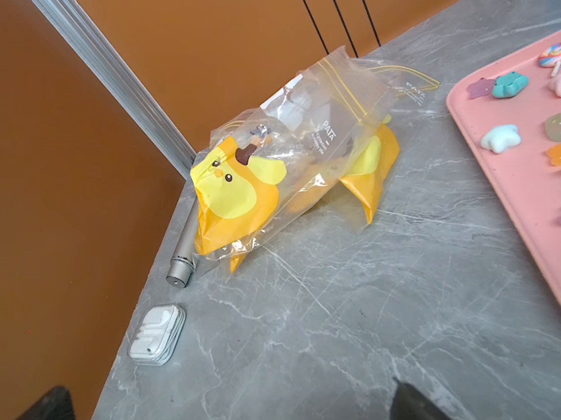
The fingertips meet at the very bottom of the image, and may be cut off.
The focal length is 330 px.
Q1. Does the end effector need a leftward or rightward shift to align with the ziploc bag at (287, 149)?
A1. For the ziploc bag at (287, 149), it's right.

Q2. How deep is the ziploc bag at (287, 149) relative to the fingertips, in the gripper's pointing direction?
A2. The ziploc bag at (287, 149): 243 mm.

